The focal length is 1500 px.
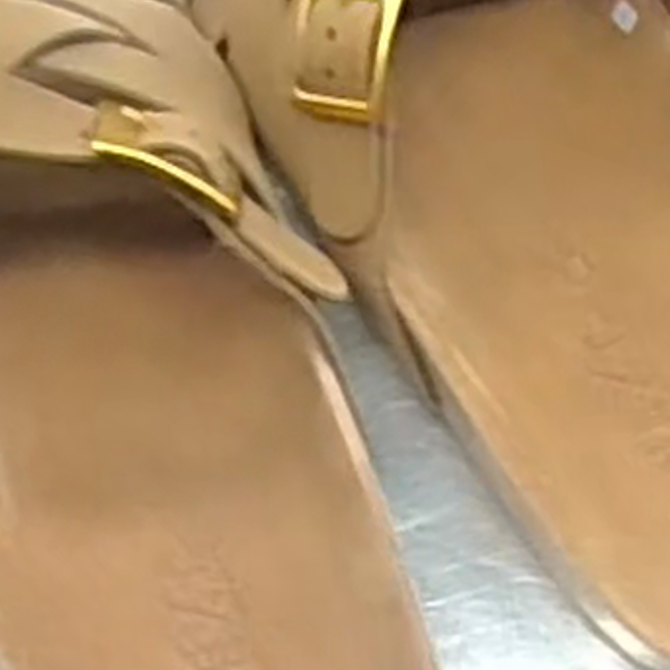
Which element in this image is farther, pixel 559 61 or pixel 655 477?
pixel 559 61

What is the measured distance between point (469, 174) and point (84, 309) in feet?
0.288

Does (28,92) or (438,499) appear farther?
(438,499)

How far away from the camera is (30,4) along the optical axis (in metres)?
0.300

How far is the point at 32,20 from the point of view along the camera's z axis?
0.970ft

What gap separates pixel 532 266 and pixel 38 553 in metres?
0.118

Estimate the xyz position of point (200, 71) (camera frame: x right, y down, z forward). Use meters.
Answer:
(-0.028, -0.055, 0.310)

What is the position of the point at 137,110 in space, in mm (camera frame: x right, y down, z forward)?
(-37, -43, 284)

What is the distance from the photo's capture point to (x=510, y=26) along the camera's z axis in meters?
0.340

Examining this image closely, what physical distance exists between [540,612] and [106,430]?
0.094m

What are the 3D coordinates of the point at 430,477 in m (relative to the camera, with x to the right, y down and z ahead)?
(0.020, 0.030, 0.314)

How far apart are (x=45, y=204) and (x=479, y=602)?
5.02 inches

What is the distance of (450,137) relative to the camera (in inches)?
12.97

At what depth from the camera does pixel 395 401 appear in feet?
1.055

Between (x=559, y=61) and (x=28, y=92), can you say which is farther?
(x=559, y=61)

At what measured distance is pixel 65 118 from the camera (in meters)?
0.280

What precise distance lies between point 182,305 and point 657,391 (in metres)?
0.101

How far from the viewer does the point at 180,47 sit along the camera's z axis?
0.311m

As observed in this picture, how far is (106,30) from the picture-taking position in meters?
0.301

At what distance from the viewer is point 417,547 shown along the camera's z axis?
12.09 inches

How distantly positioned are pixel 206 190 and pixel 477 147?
0.076 meters
